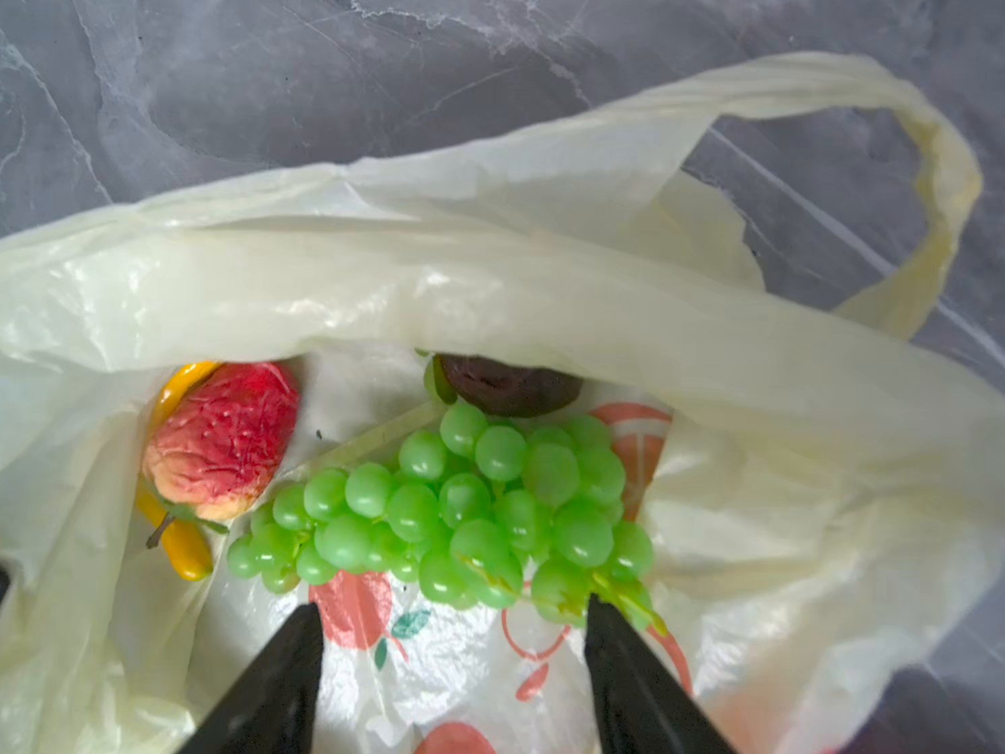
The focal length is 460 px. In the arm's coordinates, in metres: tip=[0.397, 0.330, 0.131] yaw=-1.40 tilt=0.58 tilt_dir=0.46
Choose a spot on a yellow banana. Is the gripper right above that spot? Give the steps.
Yellow banana: pixel (187, 559)
Where the gripper would land: (471, 558)
Gap right in the picture ≈ -0.137 m
Gap up in the picture ≈ -0.021 m
Picture right, in the arm's axes = (cos(yaw), sin(yaw)) = (cos(-1.40), sin(-1.40)) = (0.170, -0.985)
Picture up, in the arm's axes = (-sin(yaw), cos(yaw)) = (0.985, 0.170)
Move = gap right × picture right + gap up × picture up = -0.137 × (0.170, -0.985) + (-0.021) × (0.985, 0.170) = (-0.044, 0.131) m
Target = tip + move = (0.397, 0.330) + (-0.044, 0.131) = (0.353, 0.461) m
Length of the move = √((-0.044)² + 0.131²) = 0.138 m
Lined up (within 0.02 m)? 0.138 ≥ 0.02, so no
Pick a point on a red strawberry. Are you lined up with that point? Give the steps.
Red strawberry: pixel (221, 444)
Where the gripper would land: (471, 558)
Gap right in the picture ≈ -0.105 m
Gap up in the picture ≈ 0.030 m
Picture right, in the arm's axes = (cos(yaw), sin(yaw)) = (cos(-1.40), sin(-1.40)) = (0.170, -0.985)
Picture up, in the arm's axes = (-sin(yaw), cos(yaw)) = (0.985, 0.170)
Move = gap right × picture right + gap up × picture up = -0.105 × (0.170, -0.985) + 0.030 × (0.985, 0.170) = (0.012, 0.109) m
Target = tip + move = (0.397, 0.330) + (0.012, 0.109) = (0.409, 0.439) m
Length of the move = √(0.012² + 0.109²) = 0.110 m
Lined up (within 0.02 m)? 0.110 ≥ 0.02, so no
